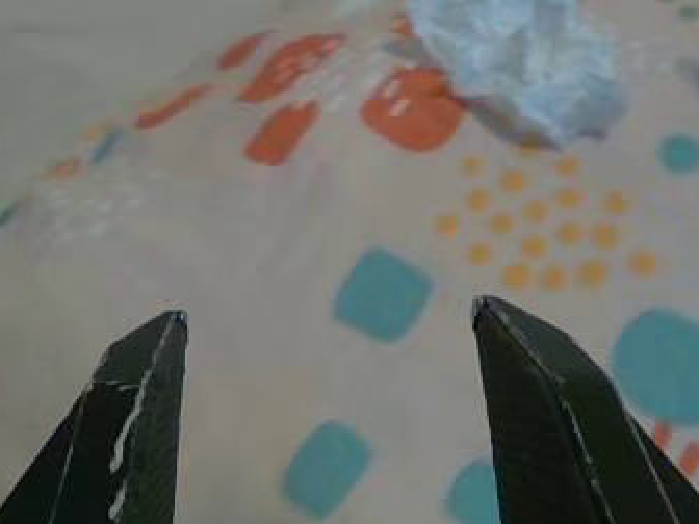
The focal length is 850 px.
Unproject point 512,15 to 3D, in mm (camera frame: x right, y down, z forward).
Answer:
(50, -77, 264)

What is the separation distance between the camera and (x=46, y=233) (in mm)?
270

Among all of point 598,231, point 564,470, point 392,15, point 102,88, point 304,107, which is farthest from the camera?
point 102,88

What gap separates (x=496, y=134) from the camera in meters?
0.25

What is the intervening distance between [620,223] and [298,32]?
0.15 metres

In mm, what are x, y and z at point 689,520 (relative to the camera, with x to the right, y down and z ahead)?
(29, 22, 78)

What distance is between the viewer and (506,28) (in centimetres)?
26.3

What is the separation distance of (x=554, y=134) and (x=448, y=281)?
60mm

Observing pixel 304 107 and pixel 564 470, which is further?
pixel 304 107

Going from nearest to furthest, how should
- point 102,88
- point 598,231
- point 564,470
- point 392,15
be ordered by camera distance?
point 564,470 < point 598,231 < point 392,15 < point 102,88

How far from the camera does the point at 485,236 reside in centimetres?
23.2

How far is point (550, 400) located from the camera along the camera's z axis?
9.0cm

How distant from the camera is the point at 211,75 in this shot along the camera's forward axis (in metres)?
0.33

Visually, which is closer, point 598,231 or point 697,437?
point 697,437

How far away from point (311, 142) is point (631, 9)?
0.12 m

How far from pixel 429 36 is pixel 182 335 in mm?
185

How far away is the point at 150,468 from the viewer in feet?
0.29

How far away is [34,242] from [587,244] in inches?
6.68

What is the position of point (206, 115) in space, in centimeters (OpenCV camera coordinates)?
(-5.1, -5.2, 29.4)

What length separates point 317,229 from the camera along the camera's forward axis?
241mm

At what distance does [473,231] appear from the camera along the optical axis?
0.766 feet

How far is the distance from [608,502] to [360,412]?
130 mm

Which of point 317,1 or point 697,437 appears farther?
point 317,1
